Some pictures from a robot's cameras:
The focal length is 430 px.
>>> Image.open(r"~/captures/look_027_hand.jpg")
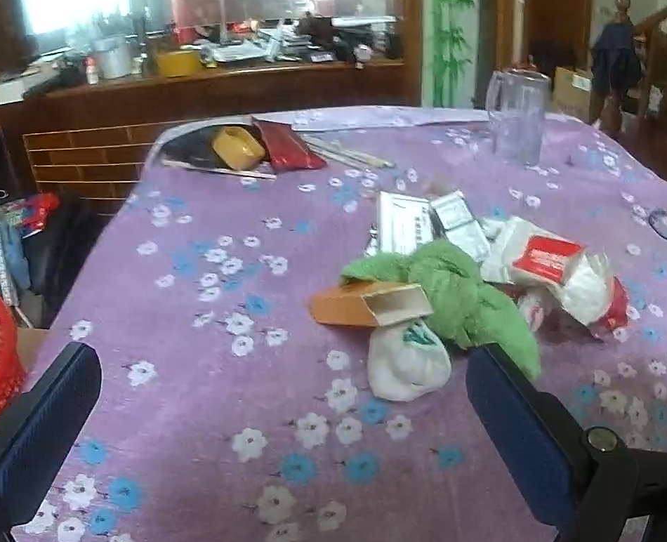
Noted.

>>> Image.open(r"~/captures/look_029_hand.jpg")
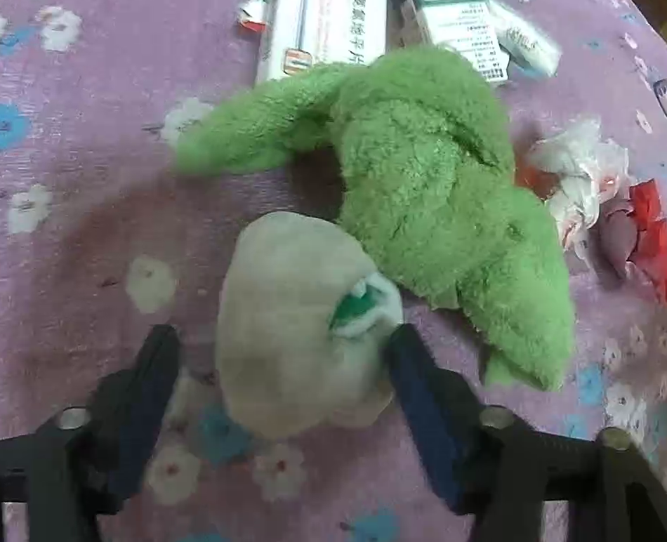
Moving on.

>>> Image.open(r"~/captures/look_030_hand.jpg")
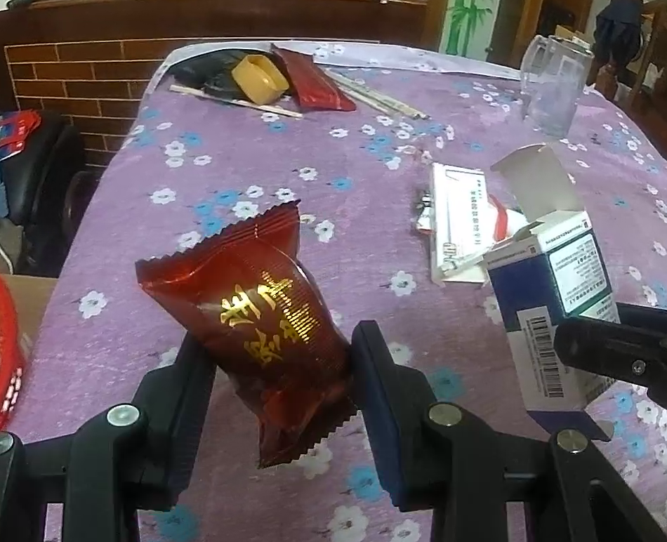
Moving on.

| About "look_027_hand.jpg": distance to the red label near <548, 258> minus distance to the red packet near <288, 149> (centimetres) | -30.2 |
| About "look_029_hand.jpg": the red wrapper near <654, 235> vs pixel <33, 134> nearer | pixel <33, 134> |
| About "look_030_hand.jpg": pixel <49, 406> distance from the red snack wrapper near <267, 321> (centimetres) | 22.1 |
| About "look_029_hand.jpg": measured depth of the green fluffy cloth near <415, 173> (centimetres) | 10.8 |
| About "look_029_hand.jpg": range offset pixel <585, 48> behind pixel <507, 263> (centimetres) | 17.9 |
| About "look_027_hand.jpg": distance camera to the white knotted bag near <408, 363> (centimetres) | 28.6 |
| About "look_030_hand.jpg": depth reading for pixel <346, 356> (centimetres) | 11.7 |
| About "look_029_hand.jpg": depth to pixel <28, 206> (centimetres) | 12.7 |
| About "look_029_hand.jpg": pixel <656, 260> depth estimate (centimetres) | 17.4 |
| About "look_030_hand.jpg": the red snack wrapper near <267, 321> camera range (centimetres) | 10.5 |
